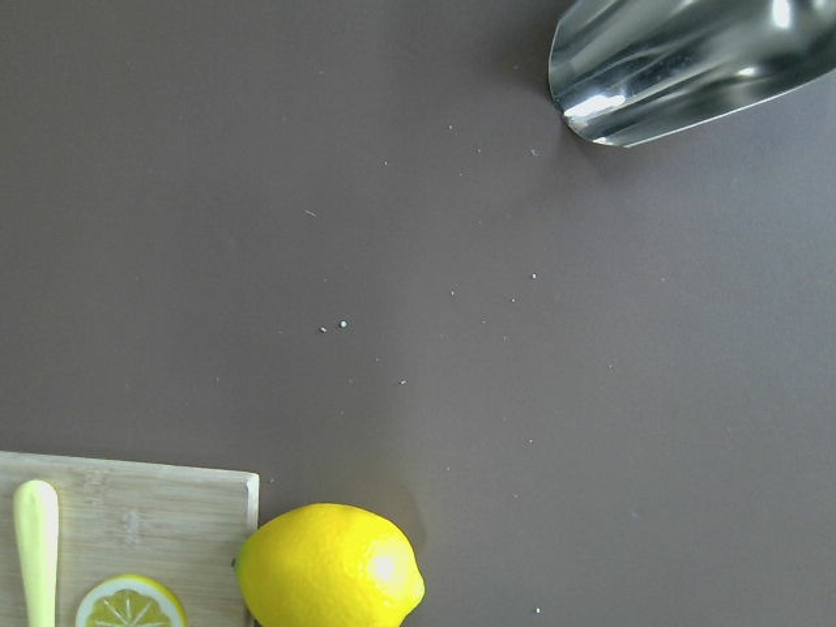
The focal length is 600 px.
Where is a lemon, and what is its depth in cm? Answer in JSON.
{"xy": [329, 564], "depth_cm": 27.6}
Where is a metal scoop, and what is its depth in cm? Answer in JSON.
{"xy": [643, 71], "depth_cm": 28.9}
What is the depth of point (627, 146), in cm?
30.5
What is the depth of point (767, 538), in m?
0.321
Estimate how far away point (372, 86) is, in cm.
30.9
